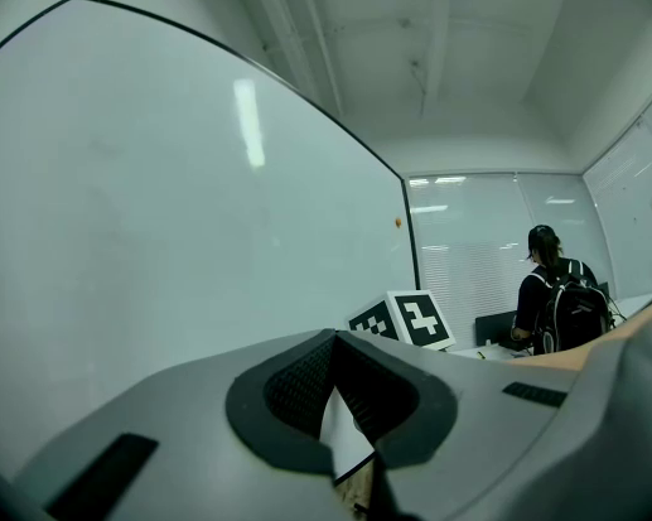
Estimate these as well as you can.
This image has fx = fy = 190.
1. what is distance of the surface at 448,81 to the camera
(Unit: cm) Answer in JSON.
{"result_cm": 145.8}
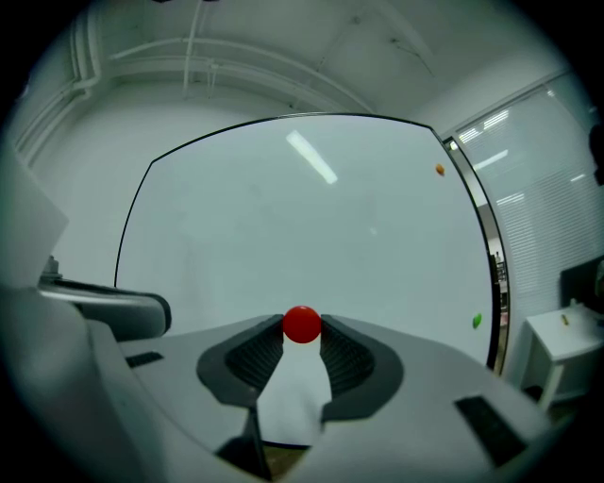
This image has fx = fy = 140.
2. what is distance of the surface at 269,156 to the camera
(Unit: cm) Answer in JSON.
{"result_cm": 32.4}
